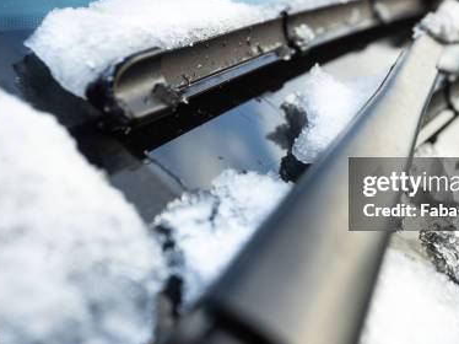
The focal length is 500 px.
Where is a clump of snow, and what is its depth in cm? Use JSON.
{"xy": [131, 28], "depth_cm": 21.5}
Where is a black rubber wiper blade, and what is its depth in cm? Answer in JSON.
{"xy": [238, 55], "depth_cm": 25.5}
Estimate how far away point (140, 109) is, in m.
0.201
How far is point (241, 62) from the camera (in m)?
0.258
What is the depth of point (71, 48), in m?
0.207
